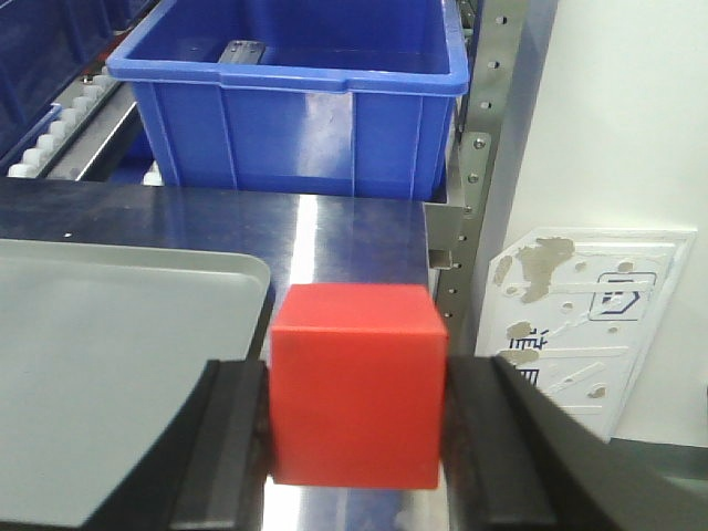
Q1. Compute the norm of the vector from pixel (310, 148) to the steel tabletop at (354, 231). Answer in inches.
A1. 4.1

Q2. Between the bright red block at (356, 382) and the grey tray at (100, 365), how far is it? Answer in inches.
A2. 13.2

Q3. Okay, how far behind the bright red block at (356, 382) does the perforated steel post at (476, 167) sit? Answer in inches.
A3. 23.7

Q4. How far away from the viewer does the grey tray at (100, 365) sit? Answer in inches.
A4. 15.0

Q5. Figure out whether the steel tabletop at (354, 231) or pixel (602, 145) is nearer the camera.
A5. steel tabletop at (354, 231)

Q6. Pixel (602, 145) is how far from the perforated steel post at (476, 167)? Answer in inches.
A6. 8.0

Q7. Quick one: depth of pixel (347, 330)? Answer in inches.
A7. 4.0

